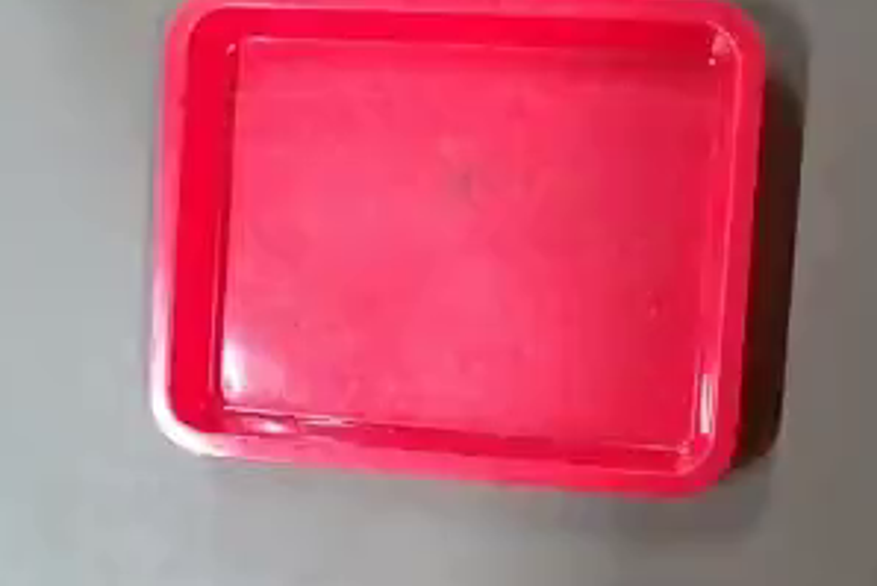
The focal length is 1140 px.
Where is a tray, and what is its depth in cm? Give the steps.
Position in the image: (463, 231)
Opposite edges: (154, 212), (788, 252)
Size in the image = √((788 - 154)² + (252 - 212)²) = 635 px
True size ≈ 35.6 cm
Distance = focal length · true size / size in the image = 1140 · 35.6 / 635 = 63.9 cm
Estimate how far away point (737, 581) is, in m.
0.634
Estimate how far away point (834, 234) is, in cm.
61.9
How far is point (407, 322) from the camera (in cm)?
65.2
